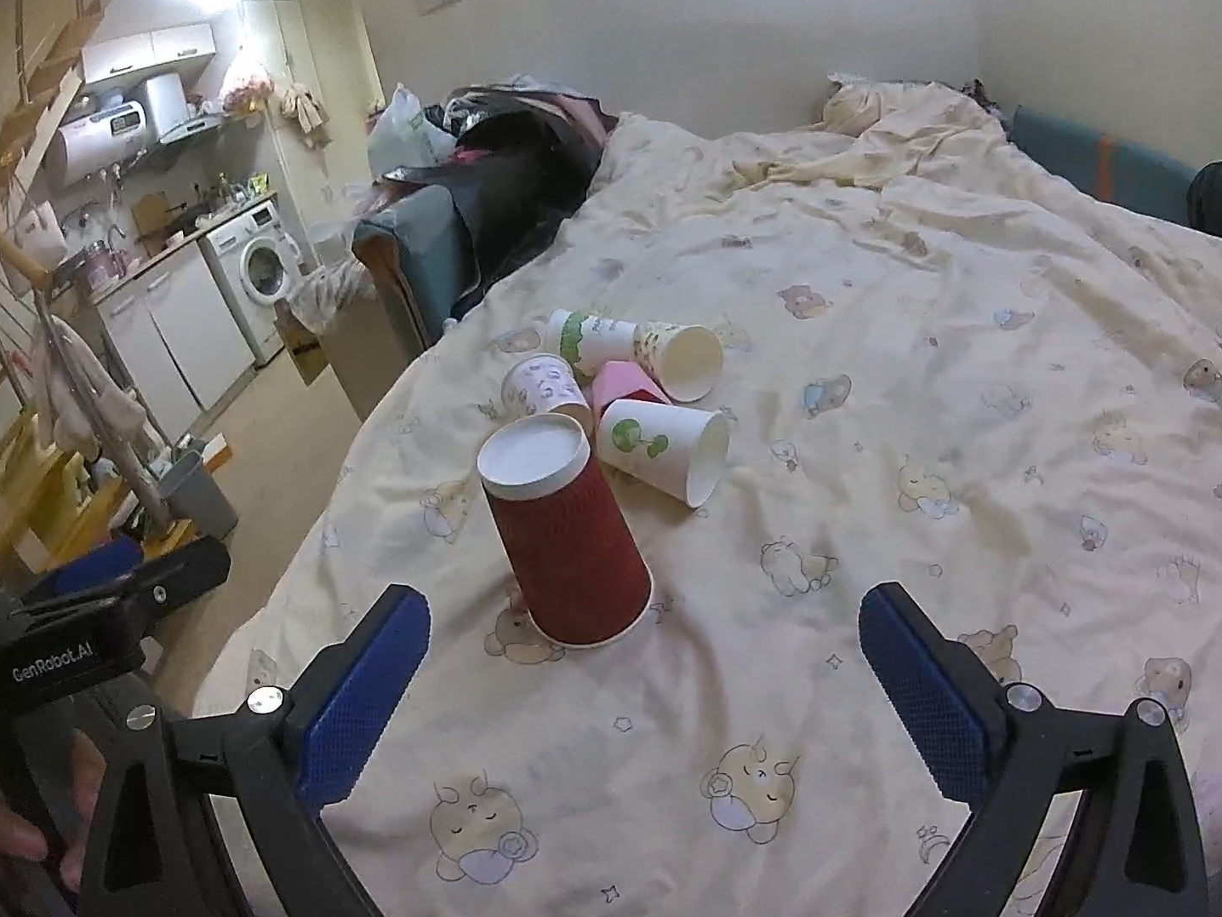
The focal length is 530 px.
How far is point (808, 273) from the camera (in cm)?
62.6
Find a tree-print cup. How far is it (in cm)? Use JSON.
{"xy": [671, 447], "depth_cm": 35.4}
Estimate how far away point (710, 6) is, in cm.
121.7
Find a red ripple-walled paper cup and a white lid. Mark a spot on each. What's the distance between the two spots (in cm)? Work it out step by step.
Red ripple-walled paper cup: pixel (572, 551), depth ~ 26.9 cm
White lid: pixel (529, 459), depth ~ 26.3 cm
Offset across the image ~ 5.3 cm
Depth offset = 26.9 - 26.3 = 0.6 cm
Distance = sqrt(offset across the image**2 + depth offset**2) = sqrt(5.3**2 + 0.6**2) = 5.3 cm
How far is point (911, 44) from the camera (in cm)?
118.2
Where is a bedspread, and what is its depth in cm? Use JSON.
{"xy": [1036, 405], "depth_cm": 36.9}
